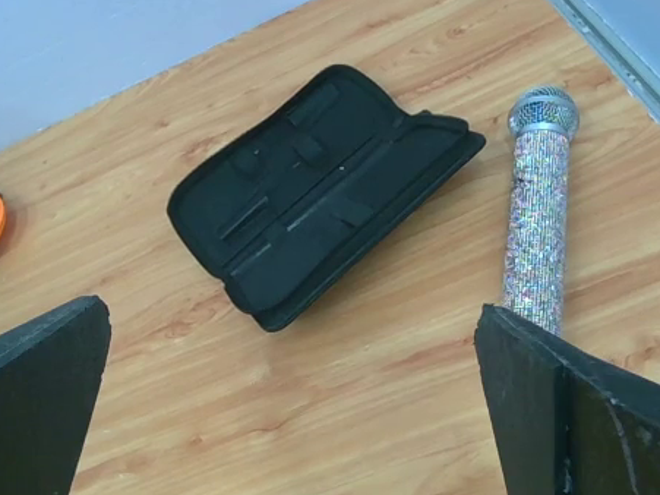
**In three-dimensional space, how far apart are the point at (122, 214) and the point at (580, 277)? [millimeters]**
roughly 419 millimeters

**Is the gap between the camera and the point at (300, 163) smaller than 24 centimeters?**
no

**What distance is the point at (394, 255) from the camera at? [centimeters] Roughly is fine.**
I'd say 49 centimeters.

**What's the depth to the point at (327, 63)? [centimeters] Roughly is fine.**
Somewhere near 63 centimeters.

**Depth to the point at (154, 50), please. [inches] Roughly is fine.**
It's about 27 inches away.

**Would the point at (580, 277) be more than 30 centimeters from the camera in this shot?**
yes

